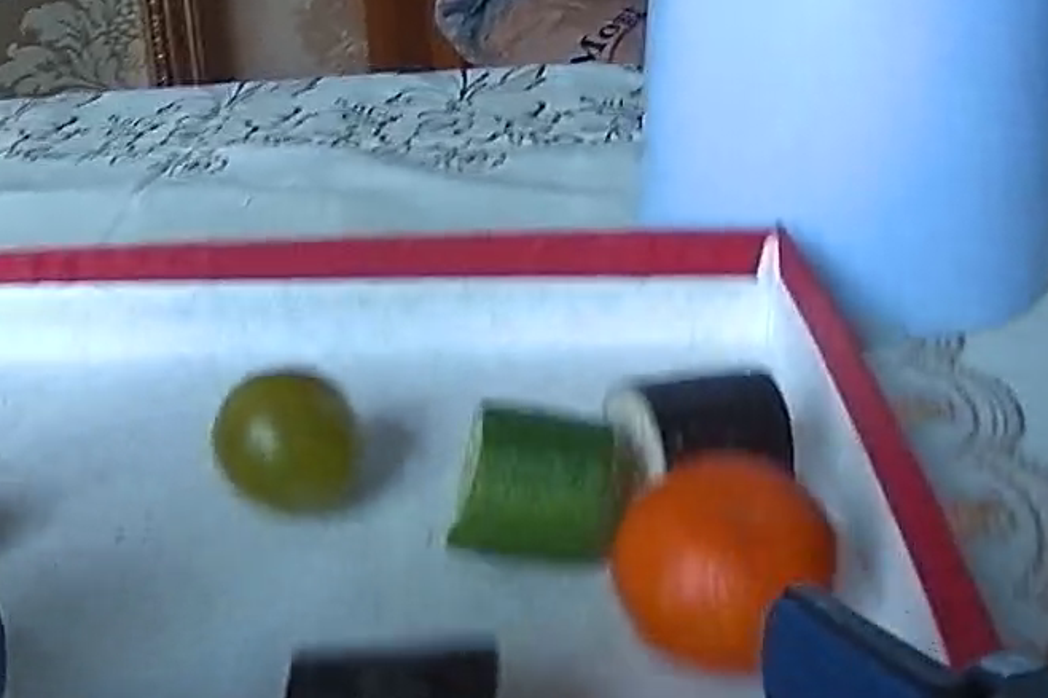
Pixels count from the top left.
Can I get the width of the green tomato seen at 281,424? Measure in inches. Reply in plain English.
That'd be about 1.3 inches.
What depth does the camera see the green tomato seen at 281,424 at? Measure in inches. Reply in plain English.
It's 10.2 inches away.
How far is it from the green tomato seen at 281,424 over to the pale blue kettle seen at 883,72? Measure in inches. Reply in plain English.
It's about 7.8 inches.
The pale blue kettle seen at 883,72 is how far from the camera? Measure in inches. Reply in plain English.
It's about 12.4 inches away.
